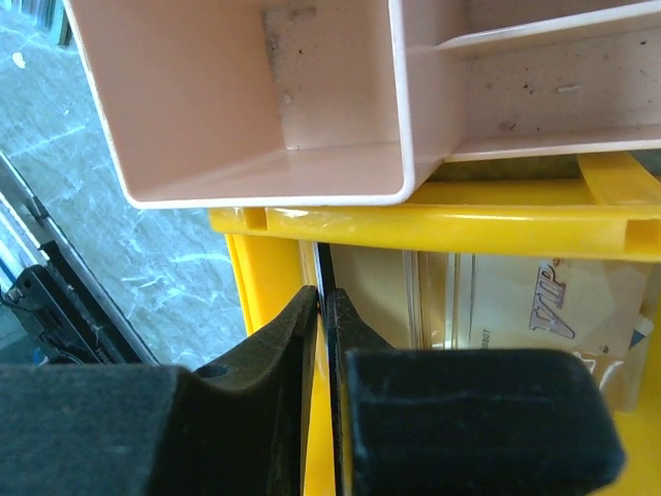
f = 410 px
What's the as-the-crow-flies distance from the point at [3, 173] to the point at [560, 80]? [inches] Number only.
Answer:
14.5
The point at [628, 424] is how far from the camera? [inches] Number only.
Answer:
6.1
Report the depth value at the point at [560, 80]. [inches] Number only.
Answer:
5.0
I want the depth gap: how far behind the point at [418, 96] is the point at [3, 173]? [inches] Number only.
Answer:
8.7
